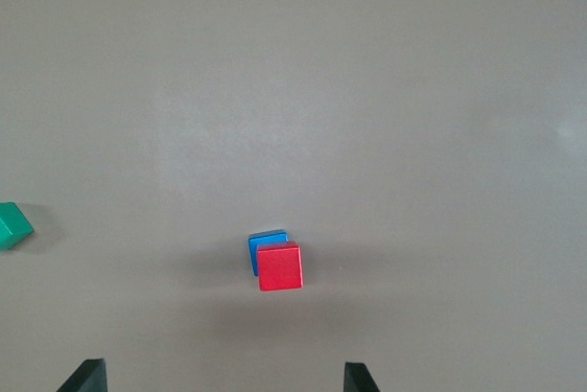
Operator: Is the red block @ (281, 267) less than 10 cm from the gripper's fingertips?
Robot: No.
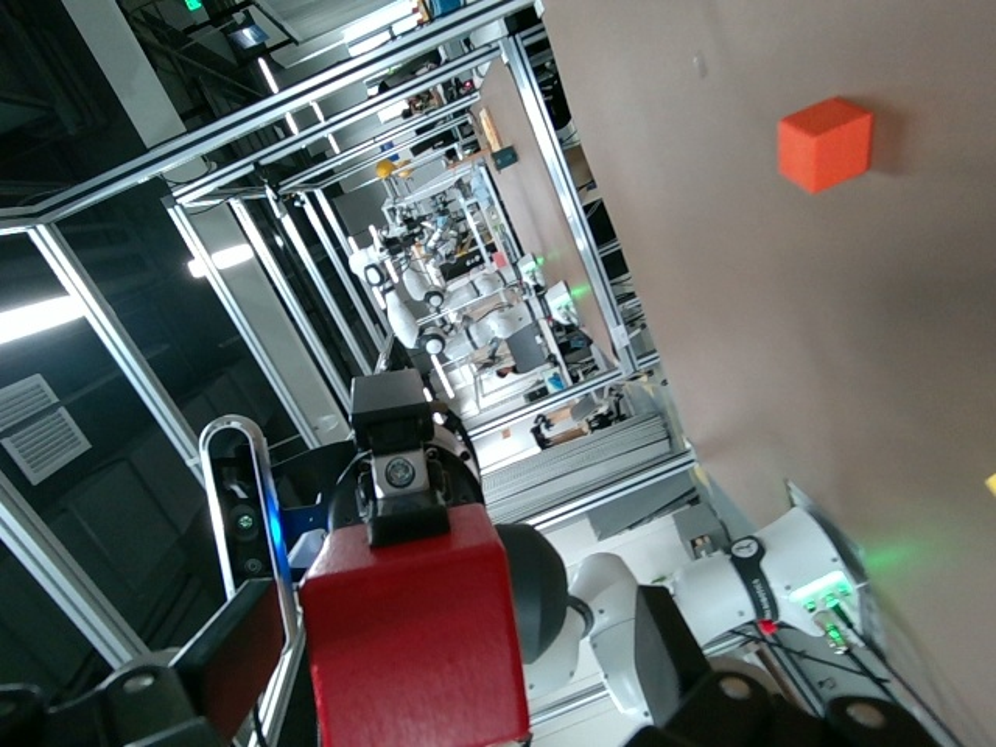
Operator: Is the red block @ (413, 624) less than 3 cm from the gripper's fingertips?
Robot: Yes.
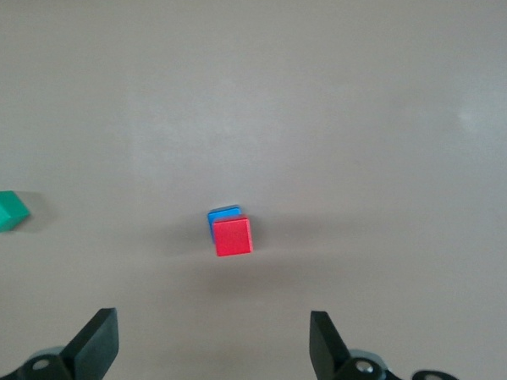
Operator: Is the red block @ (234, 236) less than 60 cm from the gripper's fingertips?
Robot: Yes.
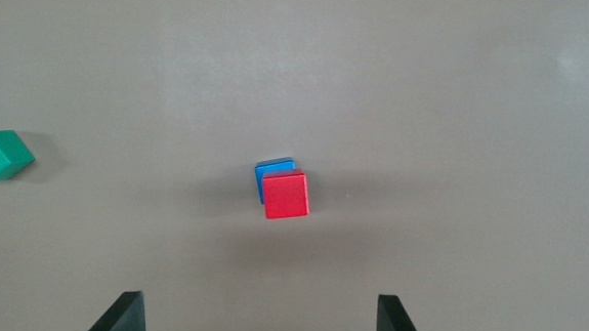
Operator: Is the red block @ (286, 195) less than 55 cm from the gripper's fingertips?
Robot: Yes.
